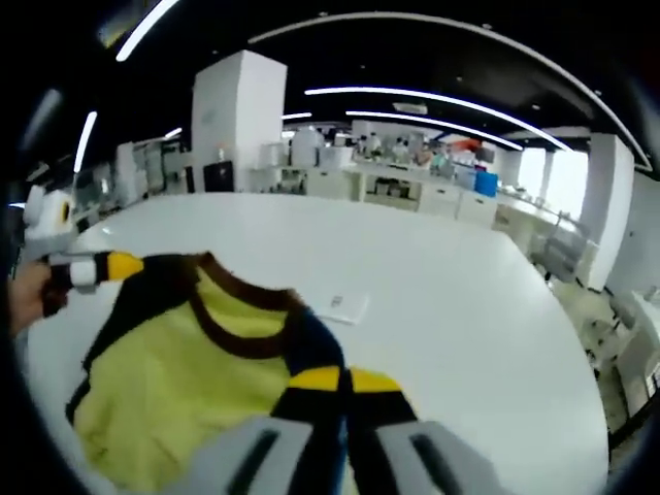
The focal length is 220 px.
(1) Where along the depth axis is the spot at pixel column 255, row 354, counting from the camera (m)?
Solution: 0.143
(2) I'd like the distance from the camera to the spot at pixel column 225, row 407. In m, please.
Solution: 0.122
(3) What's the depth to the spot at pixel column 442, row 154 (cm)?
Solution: 466.7
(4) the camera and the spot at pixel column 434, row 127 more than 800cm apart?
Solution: No.
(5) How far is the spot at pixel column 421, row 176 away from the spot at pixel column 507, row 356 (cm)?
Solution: 236.4
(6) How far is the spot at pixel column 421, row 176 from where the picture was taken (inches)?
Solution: 85.9
